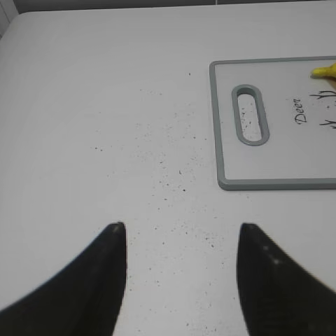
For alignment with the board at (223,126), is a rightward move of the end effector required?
Yes
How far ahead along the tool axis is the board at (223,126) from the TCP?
33 cm
